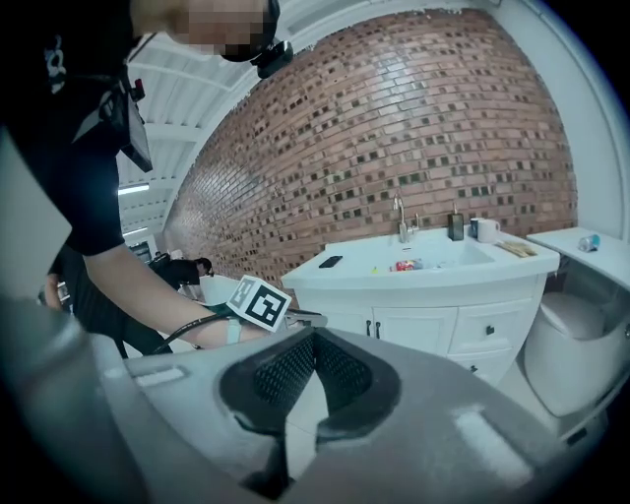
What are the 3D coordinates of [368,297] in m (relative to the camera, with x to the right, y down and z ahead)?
(0.182, 0.159, 0.498)

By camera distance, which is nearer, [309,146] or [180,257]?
[309,146]

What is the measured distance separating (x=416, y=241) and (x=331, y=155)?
72.2 centimetres

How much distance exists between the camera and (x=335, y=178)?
0.882 meters

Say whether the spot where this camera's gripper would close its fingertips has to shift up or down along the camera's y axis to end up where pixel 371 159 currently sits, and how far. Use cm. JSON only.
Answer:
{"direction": "up", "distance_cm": 58.5}

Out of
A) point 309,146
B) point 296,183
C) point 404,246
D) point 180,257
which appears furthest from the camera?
point 180,257

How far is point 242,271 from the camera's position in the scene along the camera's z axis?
1709mm

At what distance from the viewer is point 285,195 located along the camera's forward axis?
1.091 m

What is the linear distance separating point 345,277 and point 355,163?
0.699 metres

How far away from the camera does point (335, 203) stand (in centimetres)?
93.2

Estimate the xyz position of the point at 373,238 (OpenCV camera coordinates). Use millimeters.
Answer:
(349, -86, 882)

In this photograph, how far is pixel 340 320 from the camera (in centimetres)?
59.4

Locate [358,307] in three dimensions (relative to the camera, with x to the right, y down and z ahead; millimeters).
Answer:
(158, 206, 532)

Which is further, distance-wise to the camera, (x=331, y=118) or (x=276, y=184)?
(x=276, y=184)

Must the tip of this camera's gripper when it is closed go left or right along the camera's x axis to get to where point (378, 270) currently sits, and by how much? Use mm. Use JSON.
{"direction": "right", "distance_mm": 316}

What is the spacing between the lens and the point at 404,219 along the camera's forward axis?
70.9 cm

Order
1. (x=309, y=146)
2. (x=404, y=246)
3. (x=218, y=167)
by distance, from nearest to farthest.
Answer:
(x=404, y=246)
(x=309, y=146)
(x=218, y=167)

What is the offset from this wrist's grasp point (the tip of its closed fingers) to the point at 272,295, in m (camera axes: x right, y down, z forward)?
(-0.064, 0.016, 0.124)

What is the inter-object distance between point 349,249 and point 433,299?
1.780ft

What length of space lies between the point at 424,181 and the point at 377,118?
1.477ft

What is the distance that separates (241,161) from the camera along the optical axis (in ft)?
3.980

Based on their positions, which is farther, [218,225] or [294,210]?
[218,225]

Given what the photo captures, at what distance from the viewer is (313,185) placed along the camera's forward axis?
3.163 ft

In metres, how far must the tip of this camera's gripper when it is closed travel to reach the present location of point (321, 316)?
0.212

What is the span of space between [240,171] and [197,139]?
140.9cm

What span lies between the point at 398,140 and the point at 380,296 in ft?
2.686

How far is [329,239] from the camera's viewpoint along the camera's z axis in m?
1.033
